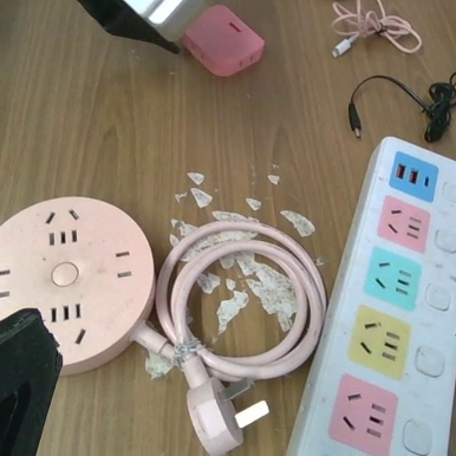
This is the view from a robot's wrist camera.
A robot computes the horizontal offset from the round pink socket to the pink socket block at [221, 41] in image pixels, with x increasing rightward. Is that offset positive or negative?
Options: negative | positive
positive
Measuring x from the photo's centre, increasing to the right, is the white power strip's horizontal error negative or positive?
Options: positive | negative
positive
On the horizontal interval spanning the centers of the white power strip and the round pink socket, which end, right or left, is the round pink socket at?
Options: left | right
left
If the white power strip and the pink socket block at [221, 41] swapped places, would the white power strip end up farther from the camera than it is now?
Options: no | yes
yes
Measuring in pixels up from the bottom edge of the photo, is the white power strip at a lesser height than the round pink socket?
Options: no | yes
yes
